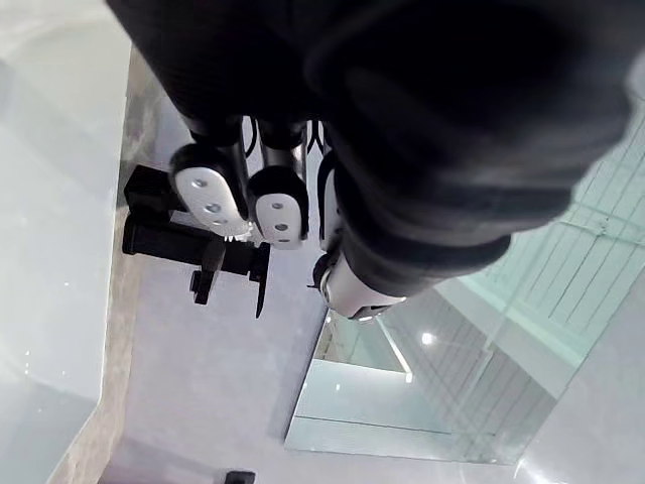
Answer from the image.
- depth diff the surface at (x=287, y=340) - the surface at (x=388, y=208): 495 mm.
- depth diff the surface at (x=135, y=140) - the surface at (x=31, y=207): 47 mm.
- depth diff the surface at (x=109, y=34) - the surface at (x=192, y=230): -107 mm.
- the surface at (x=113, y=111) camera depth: 284 mm.
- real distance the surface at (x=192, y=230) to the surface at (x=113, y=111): 139 mm.
